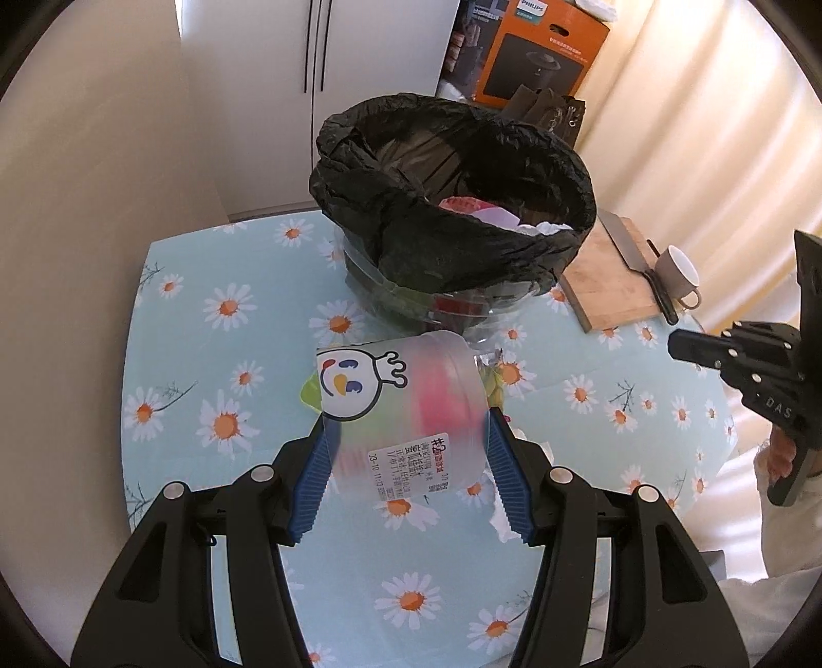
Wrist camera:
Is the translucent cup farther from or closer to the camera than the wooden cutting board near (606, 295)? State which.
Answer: closer
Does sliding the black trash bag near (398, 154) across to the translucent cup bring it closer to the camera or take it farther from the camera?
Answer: closer
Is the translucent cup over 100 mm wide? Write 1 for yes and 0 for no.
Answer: 0
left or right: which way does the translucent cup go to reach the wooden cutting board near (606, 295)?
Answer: right
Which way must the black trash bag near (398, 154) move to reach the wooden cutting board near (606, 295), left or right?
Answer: right
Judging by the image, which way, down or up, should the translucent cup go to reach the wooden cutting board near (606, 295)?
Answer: up
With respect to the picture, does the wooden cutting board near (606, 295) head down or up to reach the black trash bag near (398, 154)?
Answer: up
